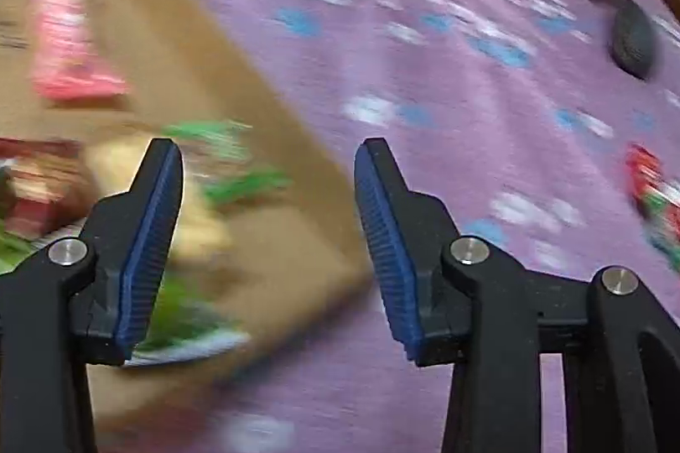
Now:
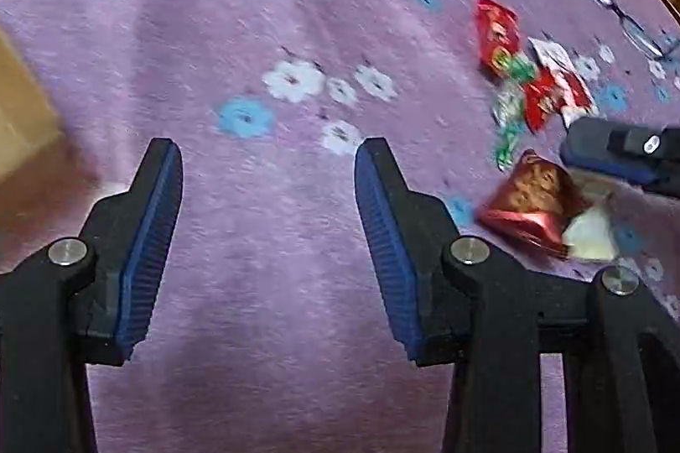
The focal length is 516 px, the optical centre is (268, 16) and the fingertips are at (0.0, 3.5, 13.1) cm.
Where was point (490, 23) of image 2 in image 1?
[639, 165]
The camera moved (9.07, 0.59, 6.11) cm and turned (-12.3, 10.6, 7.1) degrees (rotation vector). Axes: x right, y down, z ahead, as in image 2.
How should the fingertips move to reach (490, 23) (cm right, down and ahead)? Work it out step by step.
Match in image 1: (639, 165)
Lens distortion: too large to triangulate
Depth by eye ≈ 31.3 cm
Right of the camera ≈ 14.4 cm
Down from the camera ≈ 0.4 cm
Offset = (right, down, depth) - fingertips = (14.4, 0.4, 31.3) - (0.0, 3.5, 13.1) = (14.4, -3.1, 18.2) cm
Would the fingertips close on that exact spot? no
